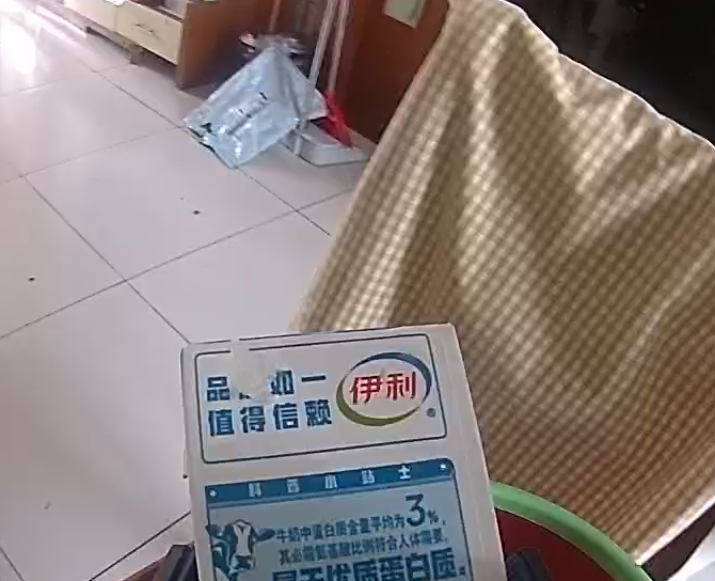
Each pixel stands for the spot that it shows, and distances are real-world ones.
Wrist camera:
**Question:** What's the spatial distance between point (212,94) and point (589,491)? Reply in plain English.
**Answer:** I get 2.0 m.

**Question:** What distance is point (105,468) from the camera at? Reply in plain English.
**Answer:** 1.1 m.

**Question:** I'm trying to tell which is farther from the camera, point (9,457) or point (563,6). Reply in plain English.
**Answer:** My answer is point (563,6).

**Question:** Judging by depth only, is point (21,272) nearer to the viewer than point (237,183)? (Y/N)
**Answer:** Y

